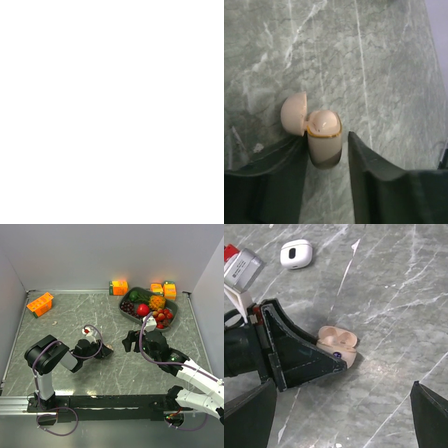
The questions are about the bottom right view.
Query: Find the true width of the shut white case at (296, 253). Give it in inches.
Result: 2.1 inches
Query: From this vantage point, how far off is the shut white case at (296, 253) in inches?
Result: 16.5 inches
